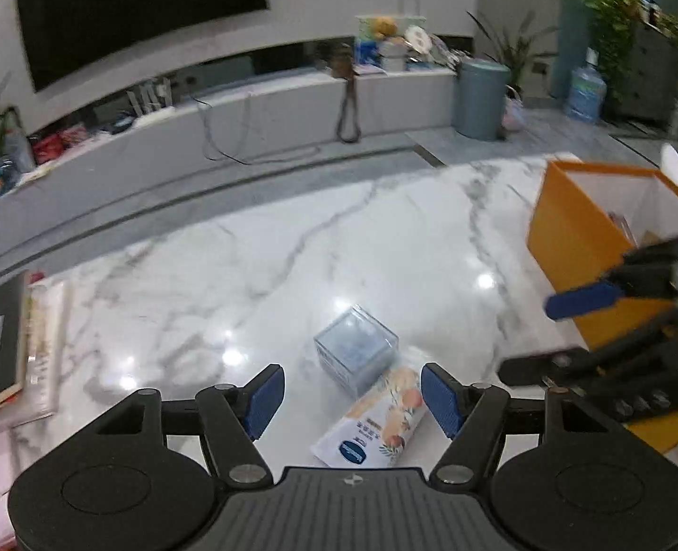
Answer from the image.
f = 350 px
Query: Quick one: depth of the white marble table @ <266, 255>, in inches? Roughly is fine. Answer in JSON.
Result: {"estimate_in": 16}
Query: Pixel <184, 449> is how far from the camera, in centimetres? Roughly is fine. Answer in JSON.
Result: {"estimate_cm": 24}
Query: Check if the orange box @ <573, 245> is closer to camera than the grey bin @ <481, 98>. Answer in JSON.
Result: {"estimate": true}
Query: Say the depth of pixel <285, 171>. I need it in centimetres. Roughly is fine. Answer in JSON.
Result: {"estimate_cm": 143}
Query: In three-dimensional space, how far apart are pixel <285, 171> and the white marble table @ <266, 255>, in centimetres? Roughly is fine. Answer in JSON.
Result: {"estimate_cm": 111}
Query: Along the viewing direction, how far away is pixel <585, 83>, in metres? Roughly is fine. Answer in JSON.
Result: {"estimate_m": 1.75}
